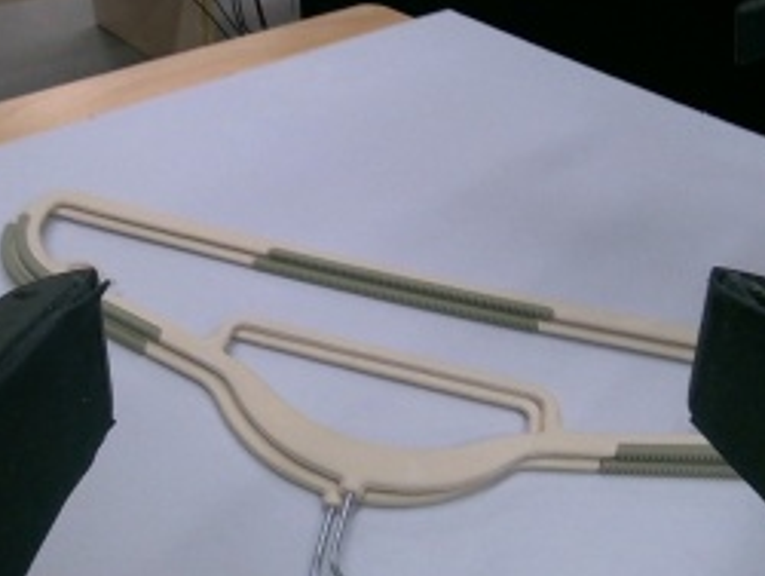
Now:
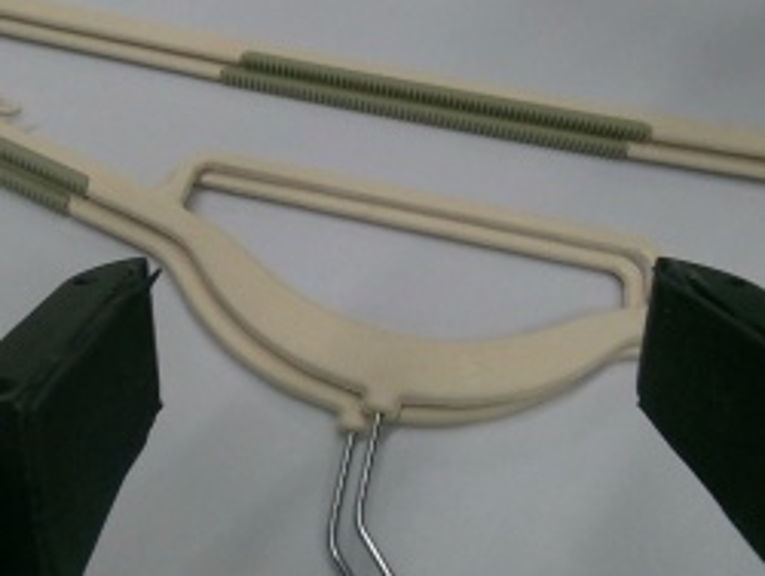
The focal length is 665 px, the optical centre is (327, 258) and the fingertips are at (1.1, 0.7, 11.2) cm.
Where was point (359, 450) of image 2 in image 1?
[335, 518]
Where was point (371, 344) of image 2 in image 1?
[347, 447]
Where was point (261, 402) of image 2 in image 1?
[270, 486]
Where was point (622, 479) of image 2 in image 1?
[520, 549]
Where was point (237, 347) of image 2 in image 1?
[256, 448]
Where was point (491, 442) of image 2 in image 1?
[428, 519]
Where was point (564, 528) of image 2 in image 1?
out of view
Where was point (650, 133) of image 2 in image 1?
[553, 314]
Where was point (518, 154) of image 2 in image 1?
[460, 326]
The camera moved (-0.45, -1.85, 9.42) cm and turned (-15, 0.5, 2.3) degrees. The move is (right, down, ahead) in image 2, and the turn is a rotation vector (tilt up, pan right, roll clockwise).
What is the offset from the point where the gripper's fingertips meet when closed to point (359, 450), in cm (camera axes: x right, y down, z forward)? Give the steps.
In image 1: (335, 518)
Lens distortion: small
Without the rotation = (335, 518) rotated by (15, -0.5, -2.3) degrees = (335, 332)
Disparity in y = 332 - 450 = -118 px
Pixels from centre = 332 - 258 = 74 px
Depth = (focal length * move down - pixels from centre * move ahead) / disparity = (665 * (-1.85) - 74 * 9.42) / (-118) = (-1230.25 - 697.08) / (-118) = -1927.33 / (-118) = 16.3 cm
Right of the camera = (x - centre x) * depth / focal length = (359 - 327) * 16.3 / 665 = 0.8 cm
Down from the camera = (y - centre y) * depth / focal length = (450 - 258) * 16.3 / 665 = 4.7 cm
Offset = (right, down, depth) - fingertips = (0.8, 4.7, 16.3) - (1.1, 0.7, 11.2) = (-0.3, 4.0, 5.1) cm
Between the fingers? no
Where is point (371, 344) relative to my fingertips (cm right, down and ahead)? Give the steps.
In image 1: (347, 447)
Lens distortion: small
Without the rotation = (347, 447) rotated by (15, -0.5, -2.3) degrees = (344, 267)
Disparity in y = 267 - 344 = -77 px
Pixels from centre = 267 - 258 = 9 px
Depth = (focal length * move down - pixels from centre * move ahead) / disparity = (665 * (-1.85) - 9 * 9.42) / (-77) = (-1230.25 - 84.78) / (-77) = -1315.03 / (-77) = 17.1 cm
Right of the camera = (x - centre x) * depth / focal length = (371 - 327) * 17.1 / 665 = 1.1 cm
Down from the camera = (y - centre y) * depth / focal length = (344 - 258) * 17.1 / 665 = 2.2 cm
Offset = (right, down, depth) - fingertips = (1.1, 2.2, 17.1) - (1.1, 0.7, 11.2) = (0.0, 1.5, 5.9) cm
Between the fingers? no
